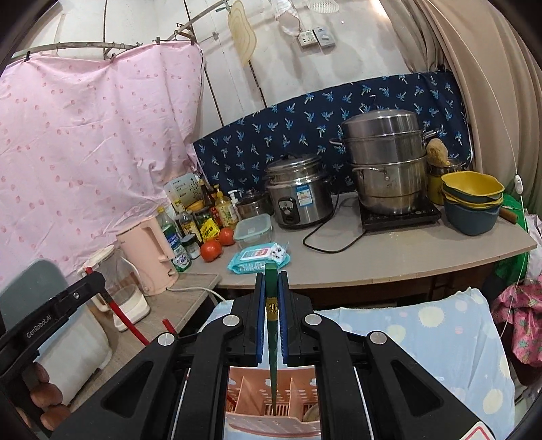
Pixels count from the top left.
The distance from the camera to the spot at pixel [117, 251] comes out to 531mm.
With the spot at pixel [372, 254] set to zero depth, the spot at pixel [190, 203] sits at 527mm.
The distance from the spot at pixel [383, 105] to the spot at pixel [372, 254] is 678mm.
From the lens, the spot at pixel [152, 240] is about 601mm away.
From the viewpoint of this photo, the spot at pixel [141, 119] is 780mm away.
